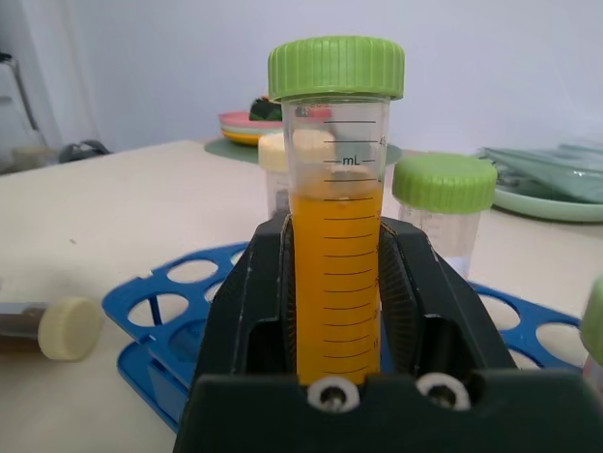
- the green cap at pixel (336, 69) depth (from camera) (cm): 8
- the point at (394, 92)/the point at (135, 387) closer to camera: point at (394, 92)
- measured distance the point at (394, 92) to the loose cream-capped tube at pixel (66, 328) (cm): 20
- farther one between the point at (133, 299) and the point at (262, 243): point at (133, 299)
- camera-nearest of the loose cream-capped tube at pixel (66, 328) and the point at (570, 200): loose cream-capped tube at pixel (66, 328)
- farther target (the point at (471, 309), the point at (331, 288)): point at (331, 288)
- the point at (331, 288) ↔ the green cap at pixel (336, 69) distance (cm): 5
